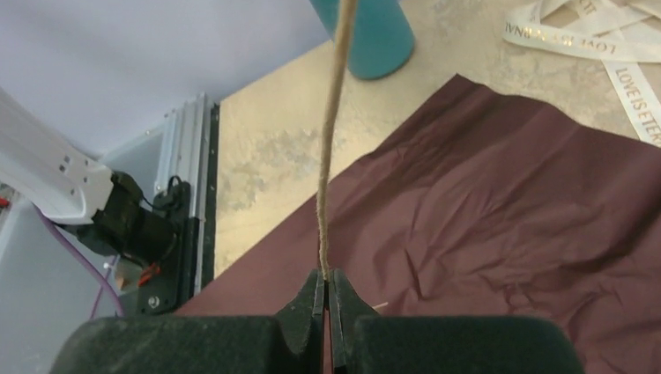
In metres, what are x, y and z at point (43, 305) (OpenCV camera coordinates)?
(-0.466, 0.193, 0.618)

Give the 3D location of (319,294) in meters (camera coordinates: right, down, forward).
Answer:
(-0.003, 0.032, 0.116)

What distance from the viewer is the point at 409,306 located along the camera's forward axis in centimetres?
34.7

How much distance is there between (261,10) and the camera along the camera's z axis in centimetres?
59.3

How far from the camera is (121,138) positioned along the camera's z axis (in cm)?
75.7

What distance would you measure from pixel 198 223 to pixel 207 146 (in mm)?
149

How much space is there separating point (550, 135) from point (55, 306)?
72.3cm

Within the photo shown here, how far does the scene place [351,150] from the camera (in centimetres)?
47.5

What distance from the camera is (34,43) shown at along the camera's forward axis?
584 mm

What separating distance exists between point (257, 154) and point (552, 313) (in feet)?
1.35

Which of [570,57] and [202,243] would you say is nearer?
[570,57]

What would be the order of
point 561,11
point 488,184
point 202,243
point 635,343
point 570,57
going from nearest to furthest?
1. point 635,343
2. point 488,184
3. point 570,57
4. point 561,11
5. point 202,243

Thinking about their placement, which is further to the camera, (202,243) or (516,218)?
(202,243)

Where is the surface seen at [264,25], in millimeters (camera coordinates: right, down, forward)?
(-106, -262, 613)

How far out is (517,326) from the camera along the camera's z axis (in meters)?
0.03

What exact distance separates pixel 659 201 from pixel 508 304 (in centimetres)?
13.7

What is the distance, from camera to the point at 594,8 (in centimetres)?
40.6

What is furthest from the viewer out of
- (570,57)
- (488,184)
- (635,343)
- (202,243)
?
(202,243)

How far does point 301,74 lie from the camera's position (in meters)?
0.60

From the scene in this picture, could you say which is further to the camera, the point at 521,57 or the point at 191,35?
the point at 191,35

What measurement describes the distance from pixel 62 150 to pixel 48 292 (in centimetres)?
39.0

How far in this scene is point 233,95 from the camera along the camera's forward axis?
66.8 centimetres

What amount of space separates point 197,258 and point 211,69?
33.9 centimetres
